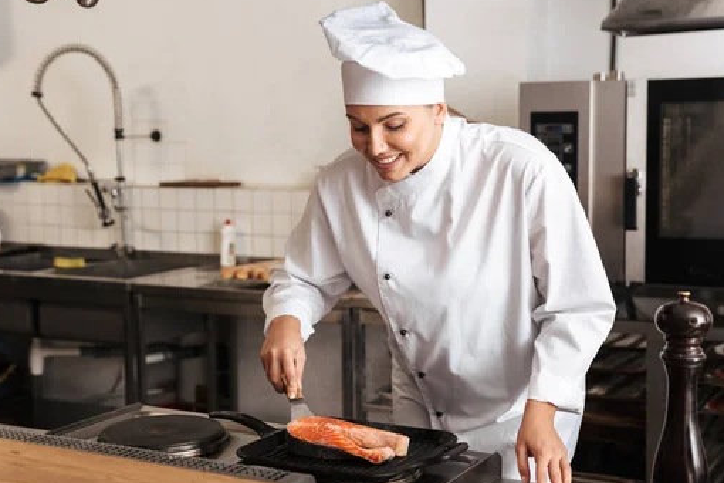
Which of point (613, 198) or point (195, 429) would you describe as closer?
point (195, 429)

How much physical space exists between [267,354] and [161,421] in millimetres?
275

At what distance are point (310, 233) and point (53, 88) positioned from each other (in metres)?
3.11

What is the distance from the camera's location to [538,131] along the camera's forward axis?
11.6ft

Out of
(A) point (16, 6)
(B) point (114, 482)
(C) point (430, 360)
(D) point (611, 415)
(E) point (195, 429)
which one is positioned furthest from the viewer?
(A) point (16, 6)

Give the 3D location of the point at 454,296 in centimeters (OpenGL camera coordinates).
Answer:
(20, -11, -227)

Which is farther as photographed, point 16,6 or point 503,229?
point 16,6

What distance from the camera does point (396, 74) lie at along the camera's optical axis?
2.02 metres

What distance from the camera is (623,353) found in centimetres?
354

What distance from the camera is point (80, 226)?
511 cm

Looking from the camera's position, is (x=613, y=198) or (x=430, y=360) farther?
(x=613, y=198)

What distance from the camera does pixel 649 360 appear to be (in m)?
3.20

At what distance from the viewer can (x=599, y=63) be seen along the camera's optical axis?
391cm

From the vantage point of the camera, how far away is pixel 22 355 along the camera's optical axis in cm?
520

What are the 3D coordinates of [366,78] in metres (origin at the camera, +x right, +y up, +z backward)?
(0.01, 0.31, -2.06)

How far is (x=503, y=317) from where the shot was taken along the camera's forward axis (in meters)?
2.26

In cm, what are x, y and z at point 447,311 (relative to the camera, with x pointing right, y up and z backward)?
(18, -15, -228)

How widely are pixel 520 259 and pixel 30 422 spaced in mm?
3149

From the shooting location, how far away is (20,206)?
5259 millimetres

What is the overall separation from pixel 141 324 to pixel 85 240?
110 cm

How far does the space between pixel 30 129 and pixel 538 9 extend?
2.66 meters

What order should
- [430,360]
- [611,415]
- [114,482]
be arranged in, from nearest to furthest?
[114,482] < [430,360] < [611,415]

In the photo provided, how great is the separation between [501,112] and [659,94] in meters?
0.74
